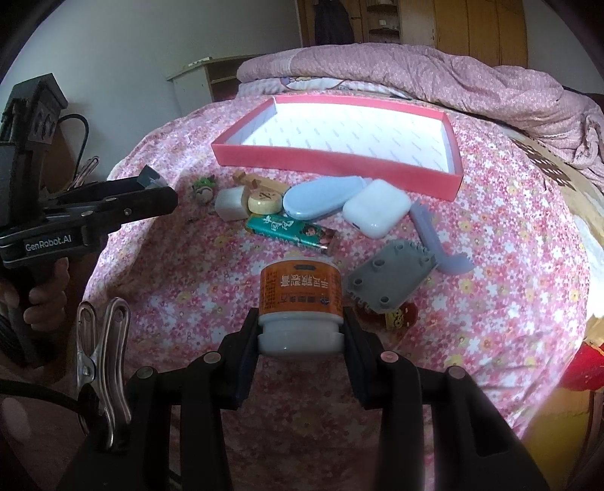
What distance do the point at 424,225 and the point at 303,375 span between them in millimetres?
145

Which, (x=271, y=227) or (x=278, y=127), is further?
(x=278, y=127)

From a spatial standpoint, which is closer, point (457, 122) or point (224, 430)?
point (224, 430)

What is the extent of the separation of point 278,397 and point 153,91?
184.4 centimetres

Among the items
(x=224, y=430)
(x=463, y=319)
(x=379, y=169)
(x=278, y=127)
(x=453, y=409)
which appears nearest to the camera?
(x=453, y=409)

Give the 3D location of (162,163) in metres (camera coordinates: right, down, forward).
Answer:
(-0.220, -0.142, 0.298)

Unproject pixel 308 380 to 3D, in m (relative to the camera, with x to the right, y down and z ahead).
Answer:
(0.004, 0.077, 0.126)

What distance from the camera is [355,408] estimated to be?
11.1 centimetres

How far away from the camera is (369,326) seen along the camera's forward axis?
5.63 inches

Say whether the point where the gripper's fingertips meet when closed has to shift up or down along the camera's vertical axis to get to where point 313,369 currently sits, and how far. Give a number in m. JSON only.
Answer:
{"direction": "down", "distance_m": 0.035}

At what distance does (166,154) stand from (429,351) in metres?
0.419

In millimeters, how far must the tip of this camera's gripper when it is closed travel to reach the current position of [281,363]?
36

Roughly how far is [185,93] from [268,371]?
1809 mm

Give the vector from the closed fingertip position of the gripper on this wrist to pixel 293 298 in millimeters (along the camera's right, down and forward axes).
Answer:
(-5, -18, -33)

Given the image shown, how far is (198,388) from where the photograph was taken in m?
0.059

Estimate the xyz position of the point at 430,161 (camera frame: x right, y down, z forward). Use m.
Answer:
(0.149, -0.107, 0.225)

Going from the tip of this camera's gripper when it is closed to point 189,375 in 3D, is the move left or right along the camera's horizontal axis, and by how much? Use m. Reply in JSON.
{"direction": "left", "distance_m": 0.039}

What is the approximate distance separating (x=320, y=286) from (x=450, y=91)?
0.801 m

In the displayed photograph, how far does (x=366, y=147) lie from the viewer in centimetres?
25.2

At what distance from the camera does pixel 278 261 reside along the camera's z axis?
0.344 feet

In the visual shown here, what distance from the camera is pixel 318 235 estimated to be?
179 mm

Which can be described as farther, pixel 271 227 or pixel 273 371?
pixel 271 227

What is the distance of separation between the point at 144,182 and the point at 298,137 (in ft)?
0.662

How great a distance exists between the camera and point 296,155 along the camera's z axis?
0.220m

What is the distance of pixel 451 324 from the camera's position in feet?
0.426

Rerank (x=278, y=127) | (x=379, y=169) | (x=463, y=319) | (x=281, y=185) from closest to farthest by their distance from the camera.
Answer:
(x=463, y=319)
(x=379, y=169)
(x=281, y=185)
(x=278, y=127)

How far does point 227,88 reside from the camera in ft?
4.164
